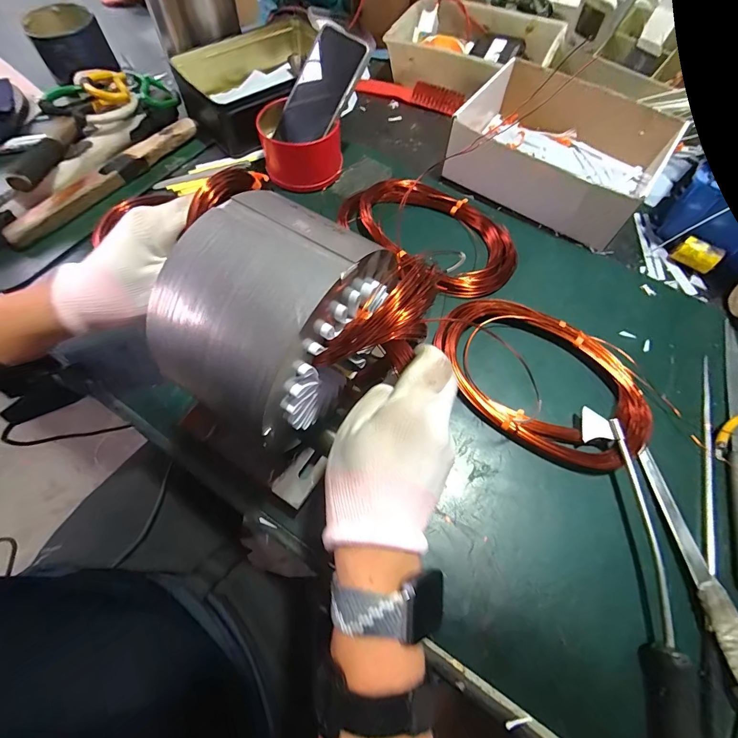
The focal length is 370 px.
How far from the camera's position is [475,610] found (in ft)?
0.99

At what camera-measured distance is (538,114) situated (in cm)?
54.8

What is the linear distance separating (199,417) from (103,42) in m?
0.64

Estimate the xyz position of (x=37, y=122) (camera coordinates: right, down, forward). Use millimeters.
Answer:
(-489, -363, 547)

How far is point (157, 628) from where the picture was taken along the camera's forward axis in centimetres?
28.6

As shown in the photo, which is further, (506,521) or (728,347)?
(728,347)

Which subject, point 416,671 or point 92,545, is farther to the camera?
point 92,545

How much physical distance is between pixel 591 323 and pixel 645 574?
0.832ft

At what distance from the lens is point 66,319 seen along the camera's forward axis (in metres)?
0.27

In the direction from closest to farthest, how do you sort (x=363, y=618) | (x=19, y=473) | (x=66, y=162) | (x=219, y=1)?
(x=363, y=618), (x=66, y=162), (x=219, y=1), (x=19, y=473)

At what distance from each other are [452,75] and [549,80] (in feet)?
0.53

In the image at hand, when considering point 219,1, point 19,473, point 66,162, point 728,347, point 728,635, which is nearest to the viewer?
point 728,635

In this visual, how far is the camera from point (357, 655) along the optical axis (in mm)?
202

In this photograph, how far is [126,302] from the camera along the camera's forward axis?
27.7 cm

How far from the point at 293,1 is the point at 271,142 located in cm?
43.9

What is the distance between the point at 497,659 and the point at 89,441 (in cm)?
127.7

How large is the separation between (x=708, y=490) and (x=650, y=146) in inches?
17.72

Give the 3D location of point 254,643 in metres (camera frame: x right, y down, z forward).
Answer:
(-0.117, 0.281, 0.380)

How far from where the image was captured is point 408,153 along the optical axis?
55.4cm

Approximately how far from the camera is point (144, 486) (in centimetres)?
47.8

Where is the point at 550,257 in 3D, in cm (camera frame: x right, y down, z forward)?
(22.6, -13.9, 46.1)

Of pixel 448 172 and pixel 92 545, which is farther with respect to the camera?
pixel 448 172

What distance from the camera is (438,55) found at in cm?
58.0
